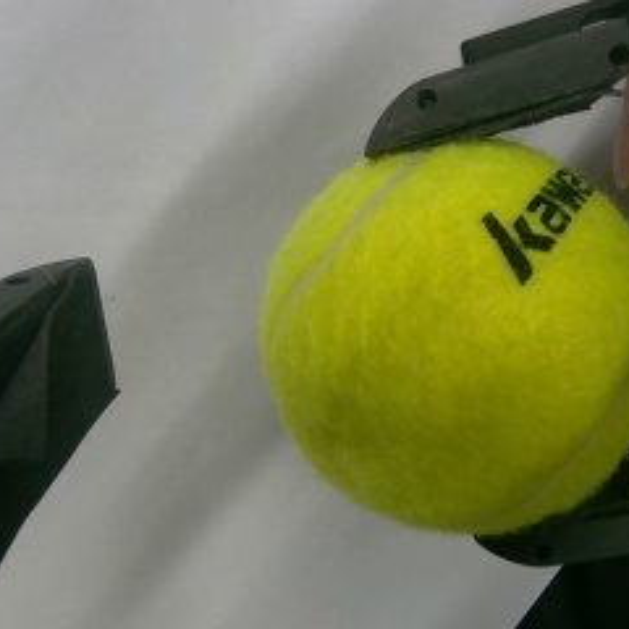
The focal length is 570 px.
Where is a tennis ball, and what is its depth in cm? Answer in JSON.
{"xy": [462, 347], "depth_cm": 8.0}
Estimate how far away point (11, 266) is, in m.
0.150
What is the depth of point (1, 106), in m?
0.144
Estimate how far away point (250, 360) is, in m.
0.166
